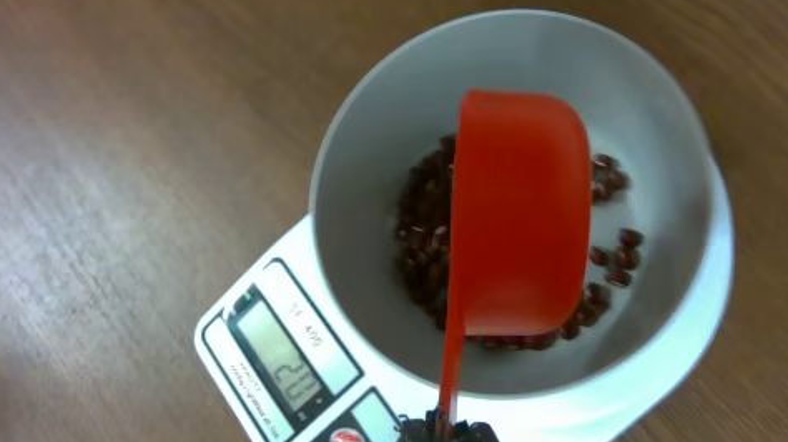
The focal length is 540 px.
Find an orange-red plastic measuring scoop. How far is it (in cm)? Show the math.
Position in the image: (522, 155)
Endpoints: (451, 256), (584, 265)
Size in the image = sqrt((584 - 451)**2 + (265 - 256)**2) = 133 px
Actual size ~ 2.7 cm
Depth = focal length * actual size / size in the image = 540 * 2.7 / 133 = 11.0 cm
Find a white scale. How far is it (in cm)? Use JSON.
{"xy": [316, 394], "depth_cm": 22.9}
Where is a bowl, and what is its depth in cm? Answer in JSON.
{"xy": [512, 50], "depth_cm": 18.1}
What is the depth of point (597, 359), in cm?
15.9
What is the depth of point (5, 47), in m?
0.337
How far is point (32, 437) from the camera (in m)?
0.276
